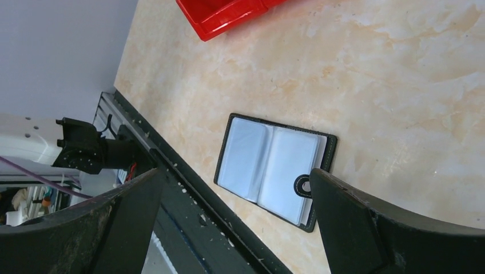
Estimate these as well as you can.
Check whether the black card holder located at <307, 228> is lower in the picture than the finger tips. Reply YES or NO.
YES.
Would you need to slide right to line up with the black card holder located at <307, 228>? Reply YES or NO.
YES
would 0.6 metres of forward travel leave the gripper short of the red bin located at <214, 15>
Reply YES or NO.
NO
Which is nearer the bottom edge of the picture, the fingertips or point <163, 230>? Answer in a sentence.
Point <163, 230> is closer to the bottom edge than the fingertips.
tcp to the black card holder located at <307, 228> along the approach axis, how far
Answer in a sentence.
Looking down the gripper's axis, the fingertips are behind the black card holder located at <307, 228> by 0.013 metres.
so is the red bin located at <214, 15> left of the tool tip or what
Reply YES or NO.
YES
